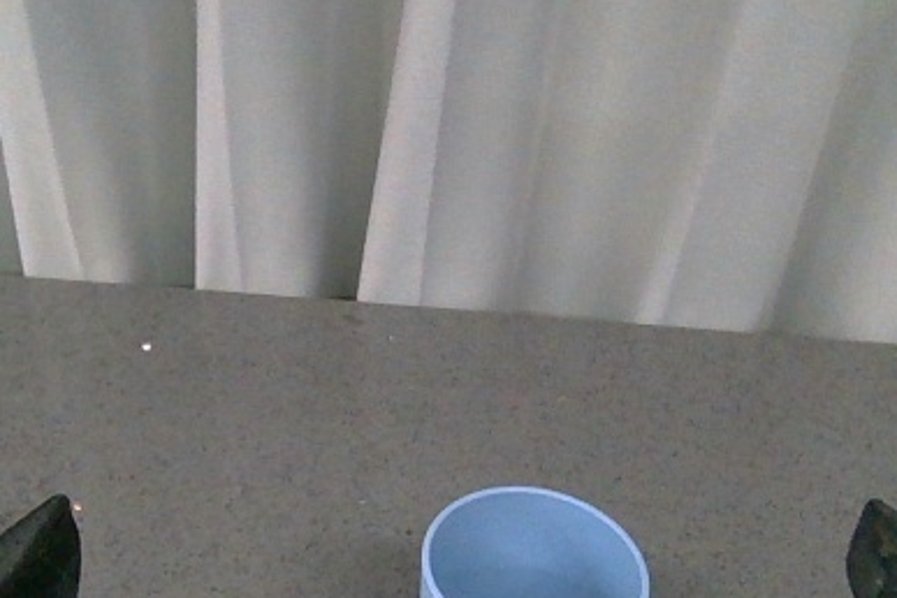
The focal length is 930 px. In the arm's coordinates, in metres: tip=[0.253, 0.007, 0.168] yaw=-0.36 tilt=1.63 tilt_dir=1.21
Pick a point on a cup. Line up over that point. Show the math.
Cup: pixel (534, 578)
Going straight down, the gripper lands: below the picture
Gap right in the picture ≈ 0.062 m
Gap up in the picture ≈ 0.206 m
Picture right, in the arm's axes = (cos(yaw), sin(yaw)) = (cos(-0.36), sin(-0.36)) = (0.936, -0.352)
Picture up, in the arm's axes = (-sin(yaw), cos(yaw)) = (0.352, 0.936)
Move = gap right × picture right + gap up × picture up = 0.062 × (0.936, -0.352) + 0.206 × (0.352, 0.936) = (0.131, 0.171) m
Target = tip + move = (0.253, 0.007) + (0.131, 0.171) = (0.384, 0.178) m
Distance to move = √(0.131² + 0.171²) = 0.215 m
Lined up to begin with (within 0.02 m)? 0.215 ≥ 0.02, so no
